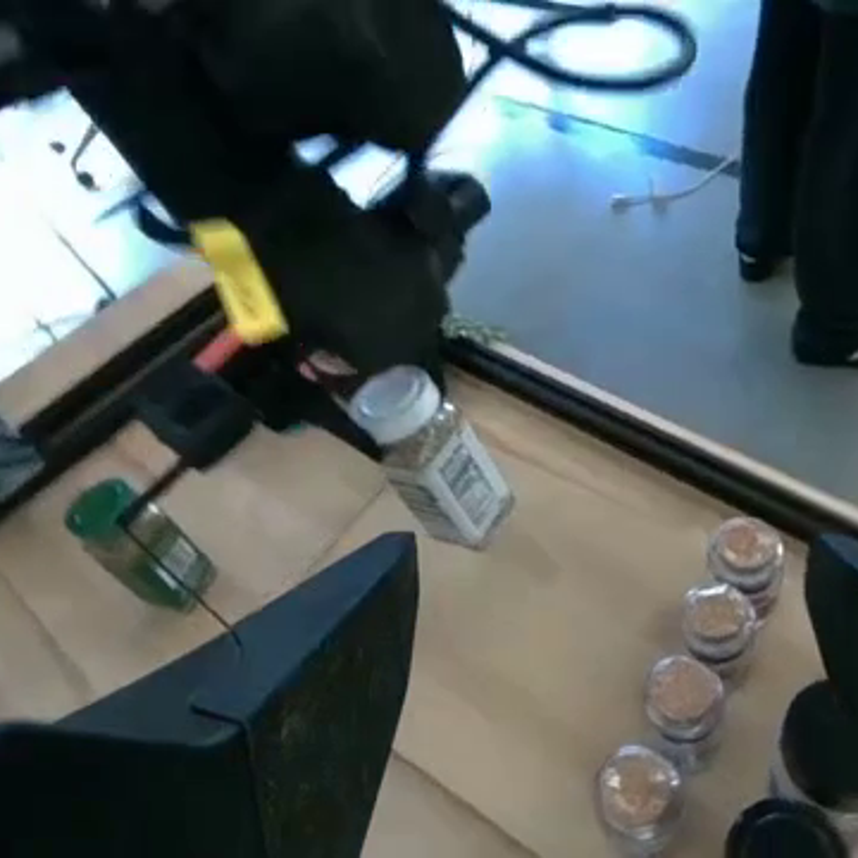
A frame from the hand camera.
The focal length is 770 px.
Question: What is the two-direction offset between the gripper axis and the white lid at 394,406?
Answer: 84mm left, then 64mm down

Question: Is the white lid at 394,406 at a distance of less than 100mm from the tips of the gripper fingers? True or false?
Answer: false

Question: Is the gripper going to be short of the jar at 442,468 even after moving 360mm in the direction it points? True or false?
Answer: false

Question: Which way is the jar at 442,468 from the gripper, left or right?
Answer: left

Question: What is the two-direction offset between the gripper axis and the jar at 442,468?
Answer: 64mm left, then 101mm down

